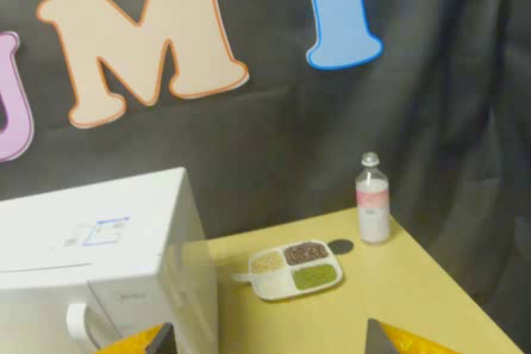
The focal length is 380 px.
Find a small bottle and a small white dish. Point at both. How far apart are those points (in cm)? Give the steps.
Small bottle: at (374, 199), depth ≈ 66.4 cm
Small white dish: at (292, 268), depth ≈ 66.5 cm
Offset across the image ≈ 20.4 cm
Depth offset = 66.5 - 66.4 = 0.1 cm
Distance = sqrt(offset across the image^2 + depth offset^2) = sqrt(20.4^2 + 0.1^2) = 20.4 cm
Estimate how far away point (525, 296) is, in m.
0.832
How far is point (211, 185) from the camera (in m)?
0.780
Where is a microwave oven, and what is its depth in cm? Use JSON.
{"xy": [66, 274], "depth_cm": 34.1}
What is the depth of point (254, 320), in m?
0.564
